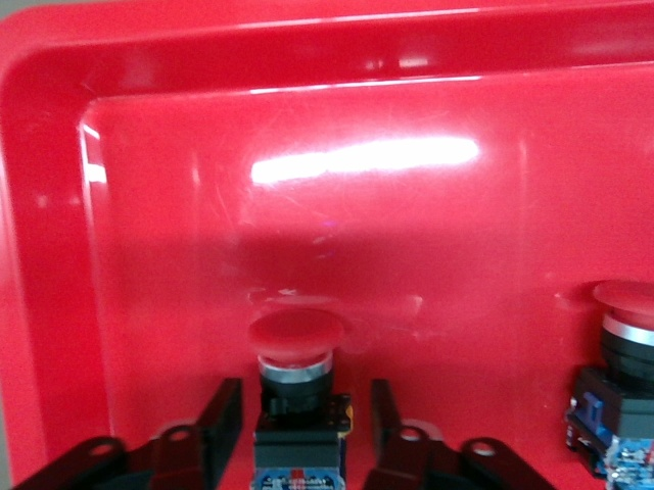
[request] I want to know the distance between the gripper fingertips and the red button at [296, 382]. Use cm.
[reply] about 2.4 cm
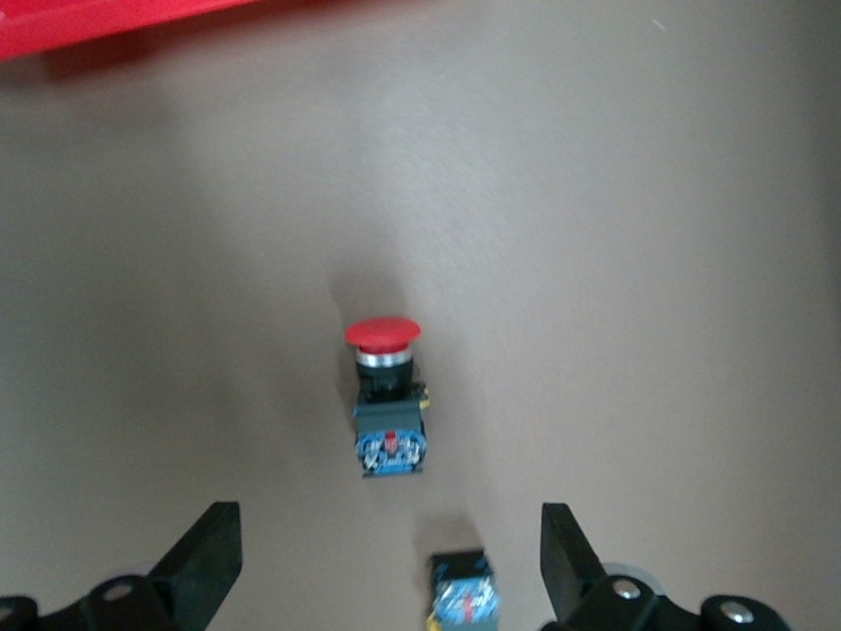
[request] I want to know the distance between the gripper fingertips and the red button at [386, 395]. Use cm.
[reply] about 9.6 cm
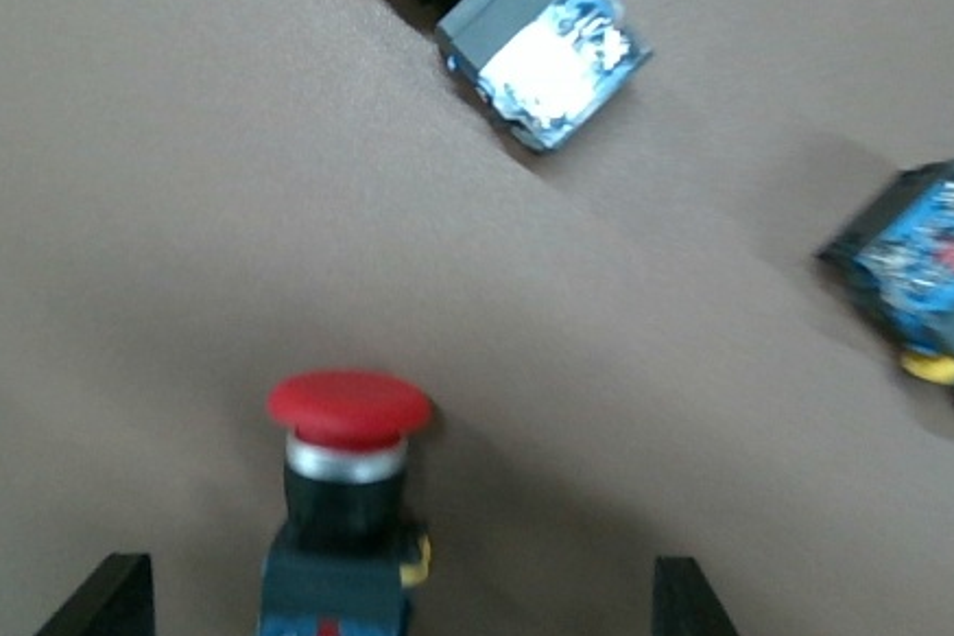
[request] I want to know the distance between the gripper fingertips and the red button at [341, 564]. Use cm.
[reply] about 3.7 cm
